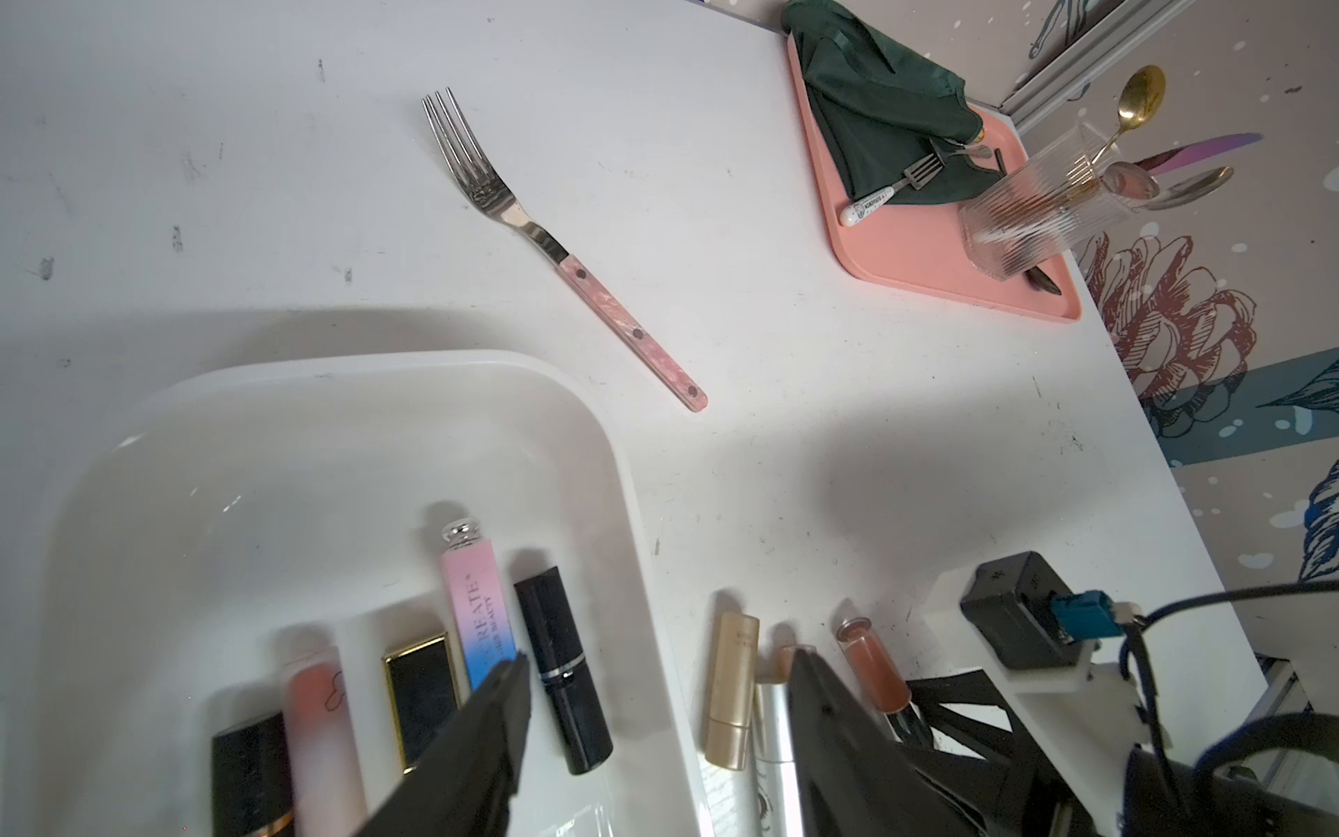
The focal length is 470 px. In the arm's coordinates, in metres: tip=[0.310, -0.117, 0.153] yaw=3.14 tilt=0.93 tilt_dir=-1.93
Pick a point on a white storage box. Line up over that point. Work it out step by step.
White storage box: at (609, 456)
Going straight down, the gripper lands at: (536, 642)
Error right in the picture ≈ 0.015 m
Error up in the picture ≈ 0.065 m
Picture right, in the arm's axes = (cos(yaw), sin(yaw)) = (cos(3.14), sin(3.14)) = (-1.000, 0.002)
Picture up, in the arm's axes = (-sin(yaw), cos(yaw)) = (-0.002, -1.000)
Move = error right × picture right + error up × picture up = 0.015 × (-1.000, 0.002) + 0.065 × (-0.002, -1.000) = (-0.015, -0.065) m
Goal = tip + move = (0.310, -0.117) + (-0.015, -0.065) = (0.295, -0.182) m
Distance to move = √((-0.015)² + (-0.065)²) = 0.067 m
Already lined up (within 0.02 m)? 0.067 ≥ 0.02, so no
